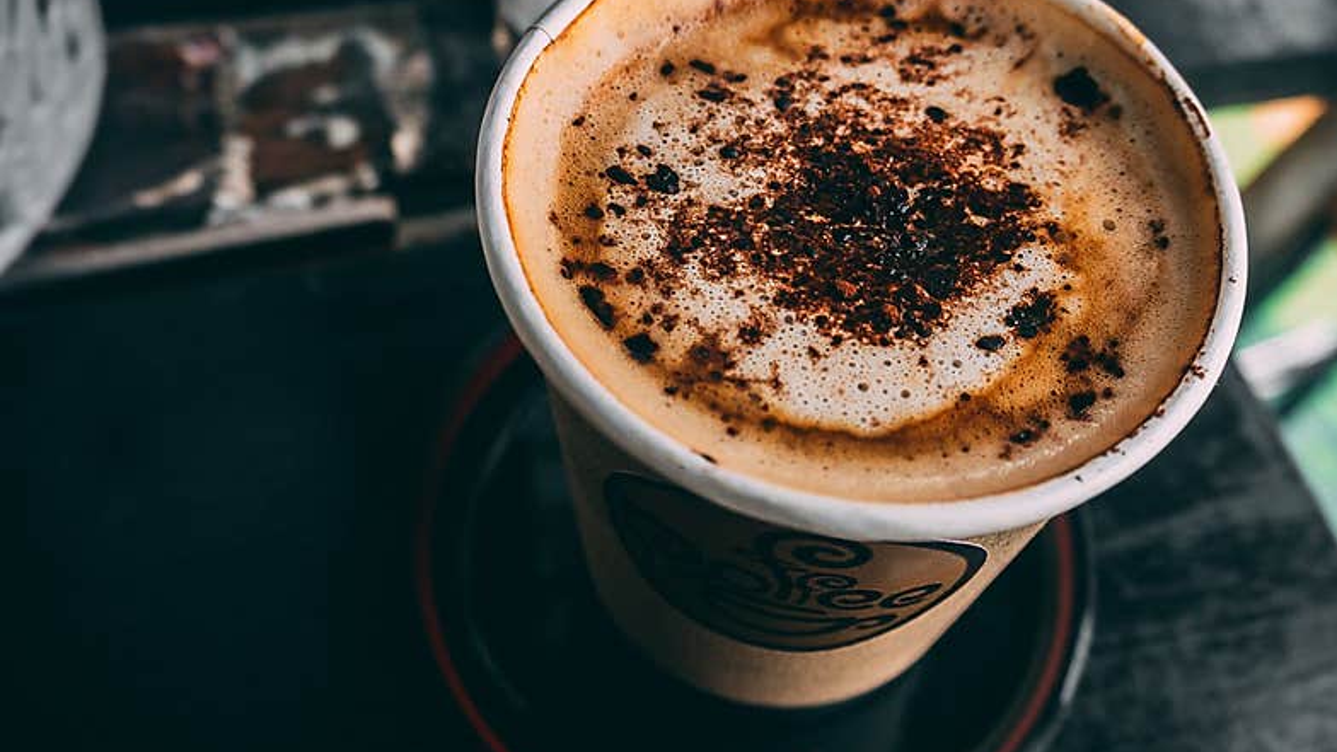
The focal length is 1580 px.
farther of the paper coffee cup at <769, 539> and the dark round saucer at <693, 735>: dark round saucer
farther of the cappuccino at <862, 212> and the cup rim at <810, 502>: cappuccino
